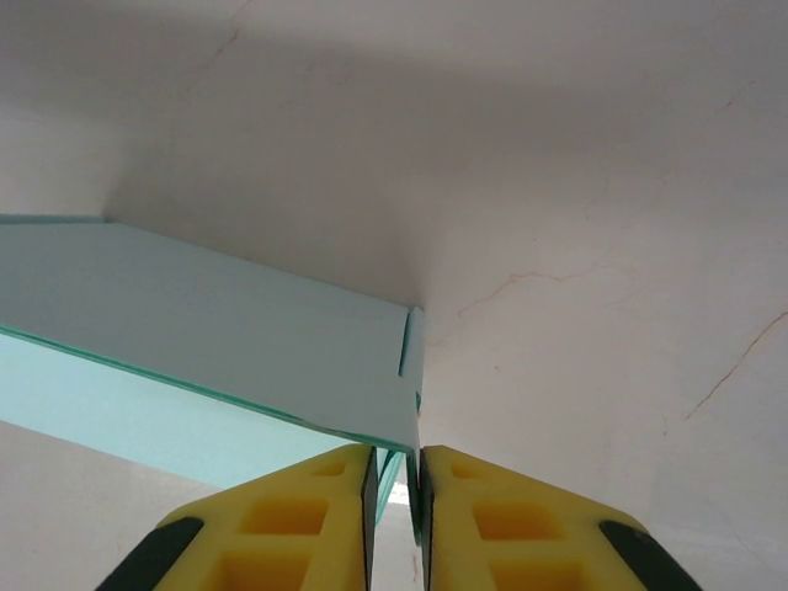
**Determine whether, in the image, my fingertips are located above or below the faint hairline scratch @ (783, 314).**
Below.

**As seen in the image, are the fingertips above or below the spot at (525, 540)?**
Above.

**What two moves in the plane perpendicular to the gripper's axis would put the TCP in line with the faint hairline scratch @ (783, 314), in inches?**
6.8 in right; 1.2 in down.

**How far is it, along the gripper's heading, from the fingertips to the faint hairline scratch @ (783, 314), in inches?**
4.7 in.

